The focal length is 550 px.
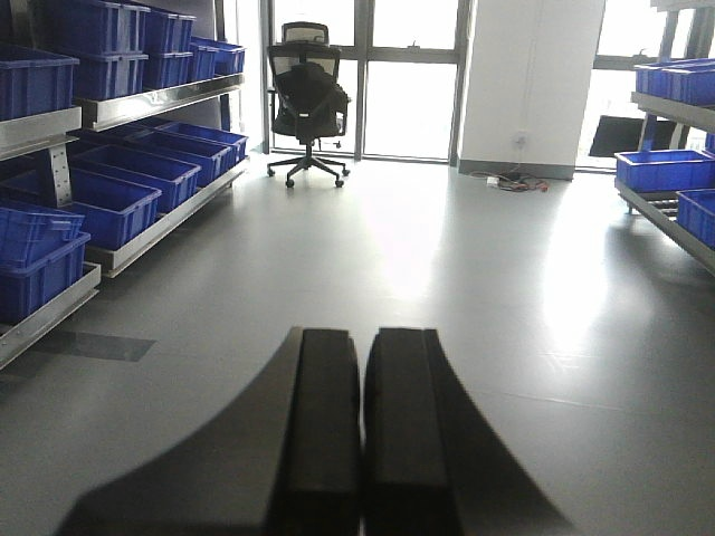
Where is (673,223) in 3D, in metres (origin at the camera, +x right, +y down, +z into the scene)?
(1.606, -0.093, 2.733)

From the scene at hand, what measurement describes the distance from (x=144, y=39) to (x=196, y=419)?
154.9 centimetres

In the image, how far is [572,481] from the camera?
134.2 centimetres

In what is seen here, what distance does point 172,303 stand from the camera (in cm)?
215.9

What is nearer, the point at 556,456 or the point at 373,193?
the point at 556,456

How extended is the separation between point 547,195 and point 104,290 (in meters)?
2.874

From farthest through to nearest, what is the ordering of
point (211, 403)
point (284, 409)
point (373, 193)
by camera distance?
point (373, 193) > point (211, 403) > point (284, 409)

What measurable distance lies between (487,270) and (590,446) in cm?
115.6

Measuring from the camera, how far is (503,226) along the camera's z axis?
316.4 cm

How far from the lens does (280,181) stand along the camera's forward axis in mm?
4015

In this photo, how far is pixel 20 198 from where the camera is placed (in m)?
2.045

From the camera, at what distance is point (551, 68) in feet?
13.649

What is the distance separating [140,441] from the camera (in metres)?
1.424

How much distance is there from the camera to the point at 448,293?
7.575ft

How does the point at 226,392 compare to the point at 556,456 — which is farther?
the point at 226,392

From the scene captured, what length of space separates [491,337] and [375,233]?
3.722ft

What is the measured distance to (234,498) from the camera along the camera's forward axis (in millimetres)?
66

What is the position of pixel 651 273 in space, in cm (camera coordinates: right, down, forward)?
(141.6, 14.0, 257.6)

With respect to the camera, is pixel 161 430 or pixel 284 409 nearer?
pixel 284 409

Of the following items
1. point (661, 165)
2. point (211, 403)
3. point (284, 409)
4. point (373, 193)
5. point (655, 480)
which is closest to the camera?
point (284, 409)

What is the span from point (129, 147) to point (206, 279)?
95.6 centimetres

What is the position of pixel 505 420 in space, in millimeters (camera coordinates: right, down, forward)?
(446, 496, 1549)

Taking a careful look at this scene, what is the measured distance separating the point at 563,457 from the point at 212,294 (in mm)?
1403
